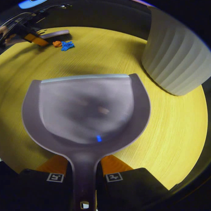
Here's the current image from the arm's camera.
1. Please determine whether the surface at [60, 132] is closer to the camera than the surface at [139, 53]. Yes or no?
Yes.
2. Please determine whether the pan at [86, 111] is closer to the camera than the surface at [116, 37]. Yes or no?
Yes.
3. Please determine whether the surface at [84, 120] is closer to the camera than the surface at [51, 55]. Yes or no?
Yes.
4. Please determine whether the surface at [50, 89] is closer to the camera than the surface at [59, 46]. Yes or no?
Yes.
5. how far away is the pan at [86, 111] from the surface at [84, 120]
1.8 cm.
